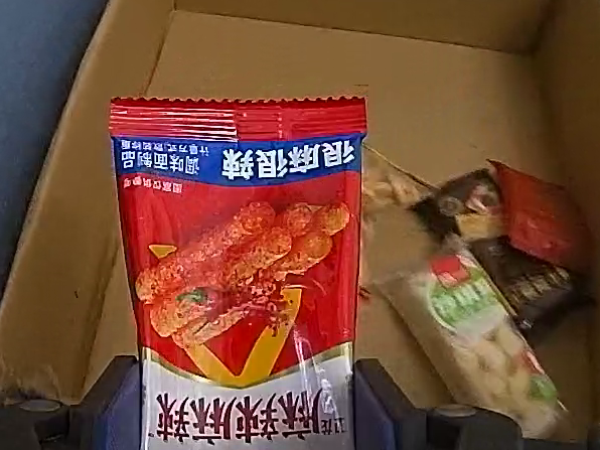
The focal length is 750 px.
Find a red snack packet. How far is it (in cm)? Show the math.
Location: (241, 199)
Edge pixels: (139, 341), (354, 338)
Size in the image = √((354 − 139)² + (341 − 338)²) = 215 px
Real size ≈ 4.4 cm
Distance from the camera = focal length × real size / size in the image = 750 × 4.4 / 215 = 15.3 cm
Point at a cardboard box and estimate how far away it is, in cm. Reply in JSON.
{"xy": [475, 40], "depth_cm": 50.2}
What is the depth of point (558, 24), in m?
0.455
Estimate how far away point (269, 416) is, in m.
0.144
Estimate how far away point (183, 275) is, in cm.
15.4
